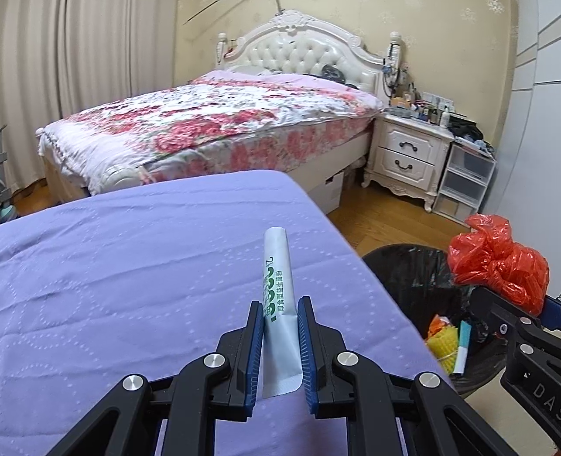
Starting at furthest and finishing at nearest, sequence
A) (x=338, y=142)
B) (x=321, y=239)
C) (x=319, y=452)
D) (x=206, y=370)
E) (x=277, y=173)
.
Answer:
(x=338, y=142) → (x=277, y=173) → (x=321, y=239) → (x=319, y=452) → (x=206, y=370)

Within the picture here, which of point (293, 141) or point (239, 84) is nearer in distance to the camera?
point (293, 141)

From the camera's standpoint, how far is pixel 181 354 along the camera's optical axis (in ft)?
0.577

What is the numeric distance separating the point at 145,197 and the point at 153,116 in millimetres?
670

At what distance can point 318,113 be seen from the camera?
3.529 ft

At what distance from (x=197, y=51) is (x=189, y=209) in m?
3.276

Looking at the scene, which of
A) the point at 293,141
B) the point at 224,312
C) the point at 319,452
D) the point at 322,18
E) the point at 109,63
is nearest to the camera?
the point at 319,452

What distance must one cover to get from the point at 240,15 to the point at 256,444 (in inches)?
124.36

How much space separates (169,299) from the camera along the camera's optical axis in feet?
0.719

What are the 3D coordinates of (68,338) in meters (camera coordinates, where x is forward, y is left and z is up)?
(0.167, 0.190, -0.095)

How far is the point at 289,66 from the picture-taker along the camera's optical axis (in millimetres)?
2078

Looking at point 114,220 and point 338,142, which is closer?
point 114,220

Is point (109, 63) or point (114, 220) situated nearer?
point (114, 220)

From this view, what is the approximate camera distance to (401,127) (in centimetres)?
151.8

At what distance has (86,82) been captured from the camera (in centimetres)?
182.3

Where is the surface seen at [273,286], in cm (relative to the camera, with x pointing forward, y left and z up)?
(12.9, 0.4, -2.8)

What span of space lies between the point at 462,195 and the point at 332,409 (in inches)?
75.11

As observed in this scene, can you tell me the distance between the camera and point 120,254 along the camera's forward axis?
10.38 inches

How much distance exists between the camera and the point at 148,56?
7.421 ft

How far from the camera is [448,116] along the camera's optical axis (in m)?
1.471

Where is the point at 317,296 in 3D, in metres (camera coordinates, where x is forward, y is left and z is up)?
(0.230, -0.033, -0.061)

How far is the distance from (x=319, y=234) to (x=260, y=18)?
9.049ft

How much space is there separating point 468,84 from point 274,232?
2.169 m
